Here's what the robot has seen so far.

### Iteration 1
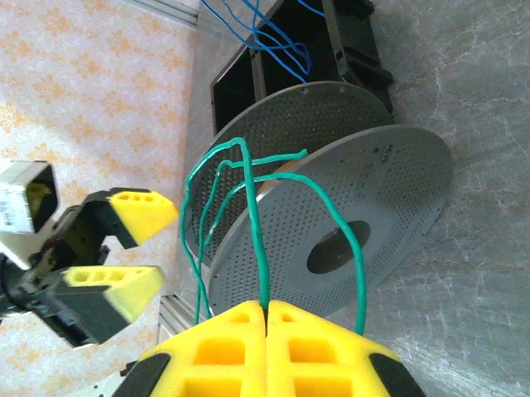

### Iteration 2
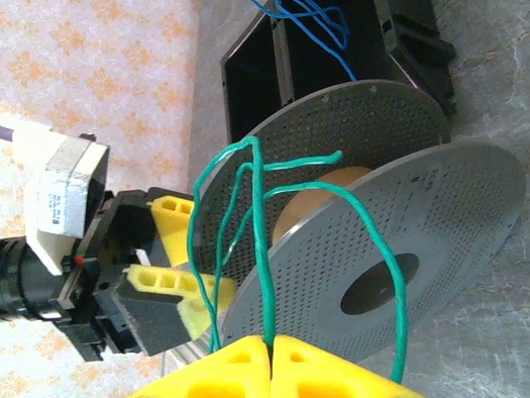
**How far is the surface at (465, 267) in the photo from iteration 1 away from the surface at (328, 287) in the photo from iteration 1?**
115 mm

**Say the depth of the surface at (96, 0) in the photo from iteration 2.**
743 mm

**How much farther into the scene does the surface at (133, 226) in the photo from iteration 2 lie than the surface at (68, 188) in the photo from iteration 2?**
85 mm

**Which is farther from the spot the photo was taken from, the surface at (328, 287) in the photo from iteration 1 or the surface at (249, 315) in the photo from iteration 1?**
the surface at (328, 287) in the photo from iteration 1

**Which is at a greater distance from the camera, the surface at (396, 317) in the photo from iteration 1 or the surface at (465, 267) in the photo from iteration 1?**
the surface at (396, 317) in the photo from iteration 1

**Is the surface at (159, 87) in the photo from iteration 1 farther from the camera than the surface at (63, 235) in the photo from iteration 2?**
yes

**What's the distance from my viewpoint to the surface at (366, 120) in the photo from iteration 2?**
213 mm

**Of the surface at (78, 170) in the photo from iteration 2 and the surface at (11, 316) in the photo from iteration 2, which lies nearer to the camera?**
the surface at (78, 170) in the photo from iteration 2

